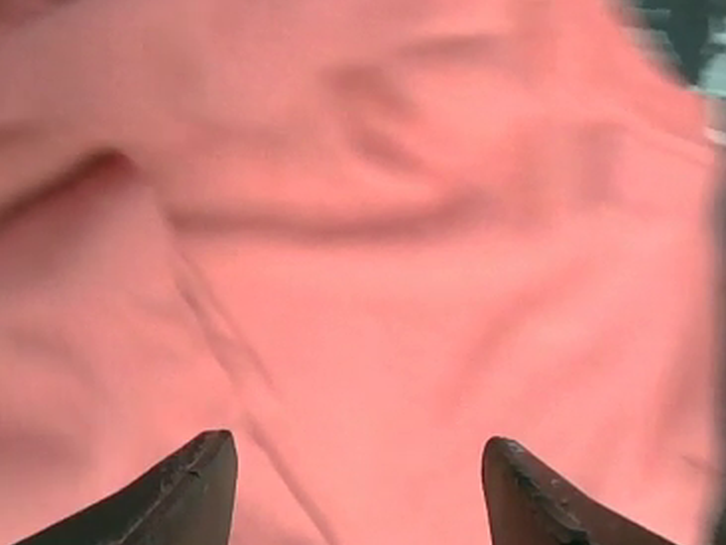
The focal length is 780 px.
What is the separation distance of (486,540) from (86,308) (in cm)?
19.8

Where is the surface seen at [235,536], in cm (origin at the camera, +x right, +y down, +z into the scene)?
(-4.1, 8.5, 24.3)

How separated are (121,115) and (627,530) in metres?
0.163

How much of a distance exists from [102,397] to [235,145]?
81 mm

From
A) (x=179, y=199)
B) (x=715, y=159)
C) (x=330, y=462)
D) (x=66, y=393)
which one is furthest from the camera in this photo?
(x=715, y=159)

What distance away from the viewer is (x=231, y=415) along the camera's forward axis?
0.245m

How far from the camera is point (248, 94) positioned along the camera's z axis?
22.7 cm

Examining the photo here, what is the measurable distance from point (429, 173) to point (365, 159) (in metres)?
0.024

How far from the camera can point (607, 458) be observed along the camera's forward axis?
33.8 cm

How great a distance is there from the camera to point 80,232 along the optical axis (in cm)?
19.3

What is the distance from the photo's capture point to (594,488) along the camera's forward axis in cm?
33.9

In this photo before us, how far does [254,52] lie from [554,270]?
138 mm

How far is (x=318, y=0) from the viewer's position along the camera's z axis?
0.231 meters

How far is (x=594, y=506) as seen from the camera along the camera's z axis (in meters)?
0.102

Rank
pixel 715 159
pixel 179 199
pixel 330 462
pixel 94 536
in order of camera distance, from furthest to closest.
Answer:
1. pixel 715 159
2. pixel 330 462
3. pixel 179 199
4. pixel 94 536

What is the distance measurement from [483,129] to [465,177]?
0.055 feet

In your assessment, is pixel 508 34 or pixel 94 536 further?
pixel 508 34

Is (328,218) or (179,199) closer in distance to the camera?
(179,199)

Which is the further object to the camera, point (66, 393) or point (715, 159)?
point (715, 159)

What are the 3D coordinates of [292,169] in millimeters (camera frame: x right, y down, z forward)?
(-21, -31, 238)

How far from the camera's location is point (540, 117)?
0.276 meters

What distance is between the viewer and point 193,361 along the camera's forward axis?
236 millimetres

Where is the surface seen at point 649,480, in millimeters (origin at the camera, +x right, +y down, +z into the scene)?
(136, 98, 356)
